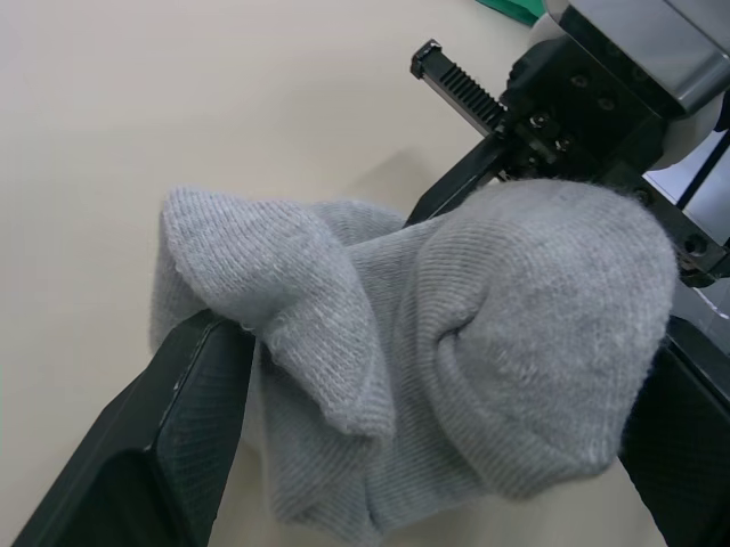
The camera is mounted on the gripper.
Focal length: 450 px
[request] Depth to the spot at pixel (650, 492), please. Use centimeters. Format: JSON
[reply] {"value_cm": 7.0}
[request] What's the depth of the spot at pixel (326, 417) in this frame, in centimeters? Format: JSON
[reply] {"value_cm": 7.0}
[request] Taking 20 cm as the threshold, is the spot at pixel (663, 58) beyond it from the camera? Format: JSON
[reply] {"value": false}
